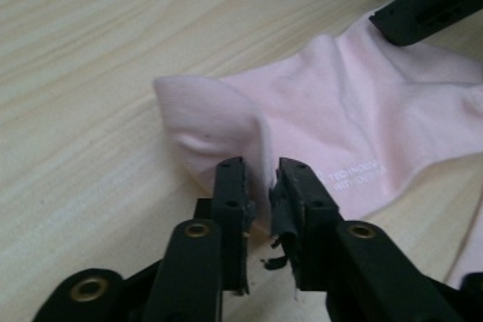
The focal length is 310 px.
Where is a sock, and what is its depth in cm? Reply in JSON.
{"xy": [367, 108], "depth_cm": 14.8}
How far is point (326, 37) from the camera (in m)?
0.153
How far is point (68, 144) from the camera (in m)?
0.122
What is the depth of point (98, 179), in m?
0.118
